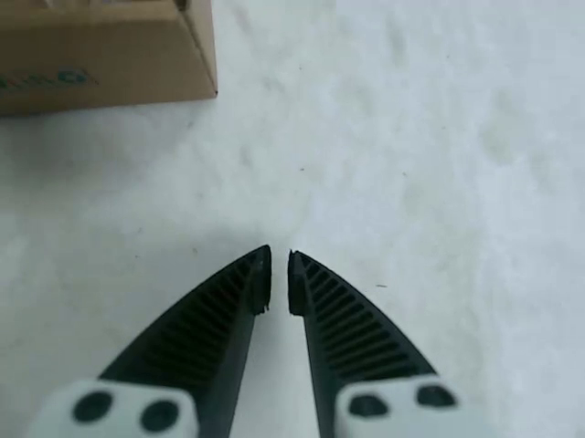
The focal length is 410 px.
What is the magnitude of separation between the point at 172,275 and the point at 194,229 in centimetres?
2.0

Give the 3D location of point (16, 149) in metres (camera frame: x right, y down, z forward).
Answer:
(-0.115, -0.028, 0.167)

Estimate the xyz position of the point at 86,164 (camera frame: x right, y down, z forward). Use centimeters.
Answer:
(-8.7, -2.2, 16.7)

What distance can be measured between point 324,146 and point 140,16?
0.084 meters

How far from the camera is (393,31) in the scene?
6.90 inches

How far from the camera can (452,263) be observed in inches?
6.41

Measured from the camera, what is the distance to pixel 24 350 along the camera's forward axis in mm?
156

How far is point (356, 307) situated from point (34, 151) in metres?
0.144

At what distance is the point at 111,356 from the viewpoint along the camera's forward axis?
157mm

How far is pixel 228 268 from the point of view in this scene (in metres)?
0.127

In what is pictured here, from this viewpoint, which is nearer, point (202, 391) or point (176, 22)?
point (202, 391)

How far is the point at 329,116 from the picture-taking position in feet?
0.560

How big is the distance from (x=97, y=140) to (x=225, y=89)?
0.056 meters

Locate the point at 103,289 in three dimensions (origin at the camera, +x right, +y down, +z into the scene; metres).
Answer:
(-0.077, 0.027, 0.160)

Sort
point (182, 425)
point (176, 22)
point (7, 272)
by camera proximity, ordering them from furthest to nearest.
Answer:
point (7, 272) > point (176, 22) > point (182, 425)

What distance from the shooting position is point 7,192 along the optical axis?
0.164 m

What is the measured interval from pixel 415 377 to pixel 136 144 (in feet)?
0.455

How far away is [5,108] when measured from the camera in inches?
6.15

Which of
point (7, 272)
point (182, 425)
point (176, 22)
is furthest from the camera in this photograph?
point (7, 272)

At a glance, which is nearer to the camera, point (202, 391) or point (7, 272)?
point (202, 391)

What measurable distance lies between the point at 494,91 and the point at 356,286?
99mm

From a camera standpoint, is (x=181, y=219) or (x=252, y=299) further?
(x=181, y=219)

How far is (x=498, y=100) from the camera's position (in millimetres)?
172
